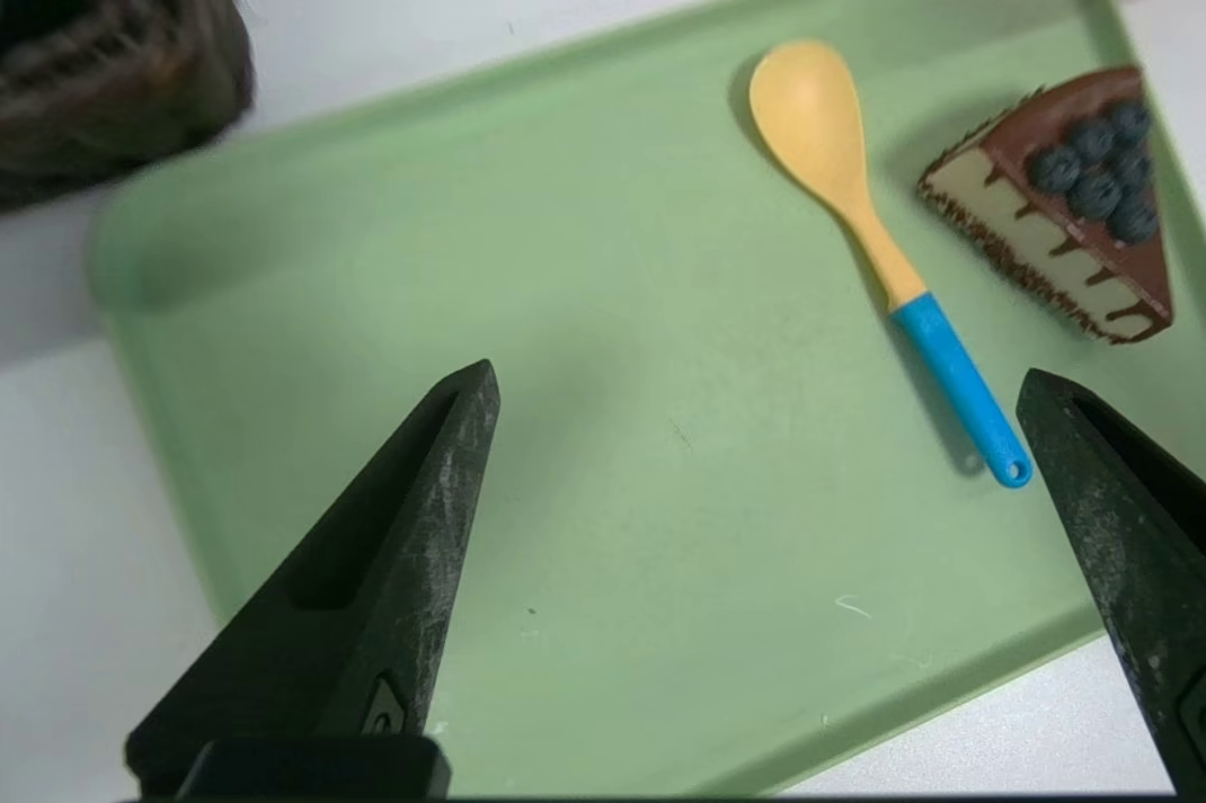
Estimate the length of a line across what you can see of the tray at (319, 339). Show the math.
Physical span ≈ 27.4 cm
Edges: (573, 43), (839, 763)
Span in pixels = √((839 − 573)² + (763 − 43)²) = 768 px
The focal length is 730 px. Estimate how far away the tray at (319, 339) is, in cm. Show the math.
Depth = focal length × physical span / span in pixels = 730 × 27.4 / 768 = 26.0 cm
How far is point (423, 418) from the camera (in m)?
0.102
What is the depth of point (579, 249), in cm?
26.0
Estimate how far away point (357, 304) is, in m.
0.249
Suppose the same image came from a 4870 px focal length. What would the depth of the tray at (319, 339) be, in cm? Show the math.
Depth = focal length × physical span / span in pixels = 4870 × 27.4 / 768 = 173.7 cm
